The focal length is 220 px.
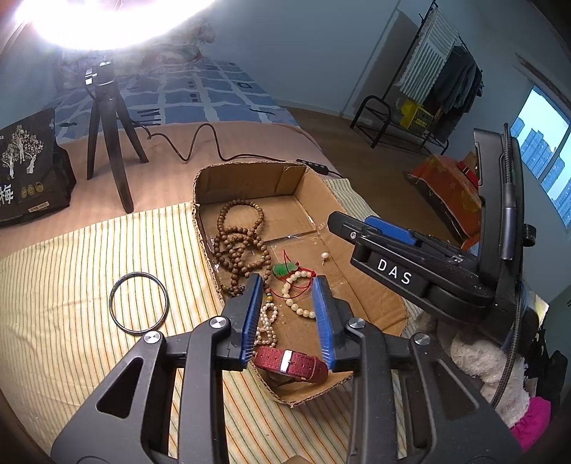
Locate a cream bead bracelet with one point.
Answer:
[296, 296]

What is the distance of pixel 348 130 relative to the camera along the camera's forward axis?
169.8cm

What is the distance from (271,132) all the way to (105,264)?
17.50 inches

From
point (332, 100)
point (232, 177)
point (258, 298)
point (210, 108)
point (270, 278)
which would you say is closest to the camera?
point (258, 298)

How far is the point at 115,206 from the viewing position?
0.243 meters

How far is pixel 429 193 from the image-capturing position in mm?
1327

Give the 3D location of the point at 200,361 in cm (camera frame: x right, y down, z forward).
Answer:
(-2.6, 4.2, 5.5)

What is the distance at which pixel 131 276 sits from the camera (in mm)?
194

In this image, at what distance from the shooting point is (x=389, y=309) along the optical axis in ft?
0.731

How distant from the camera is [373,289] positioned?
0.800ft

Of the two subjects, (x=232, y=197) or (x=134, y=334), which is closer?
(x=134, y=334)

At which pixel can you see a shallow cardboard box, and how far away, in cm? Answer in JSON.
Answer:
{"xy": [249, 178], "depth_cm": 29.2}

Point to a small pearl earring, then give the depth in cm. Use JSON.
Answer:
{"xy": [324, 255], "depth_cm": 29.1}

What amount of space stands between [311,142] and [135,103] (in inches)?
21.20

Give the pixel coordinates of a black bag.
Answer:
(25, 171)

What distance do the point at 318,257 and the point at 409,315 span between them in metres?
0.141

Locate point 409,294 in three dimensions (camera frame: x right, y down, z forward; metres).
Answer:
(0.059, 0.033, 0.089)

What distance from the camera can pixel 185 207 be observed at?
0.276 meters

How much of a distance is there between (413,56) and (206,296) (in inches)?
77.39

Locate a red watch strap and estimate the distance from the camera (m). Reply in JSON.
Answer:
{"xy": [289, 364], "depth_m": 0.142}

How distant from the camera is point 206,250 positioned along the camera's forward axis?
0.194m

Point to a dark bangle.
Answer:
[138,303]

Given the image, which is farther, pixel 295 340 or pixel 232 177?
pixel 232 177
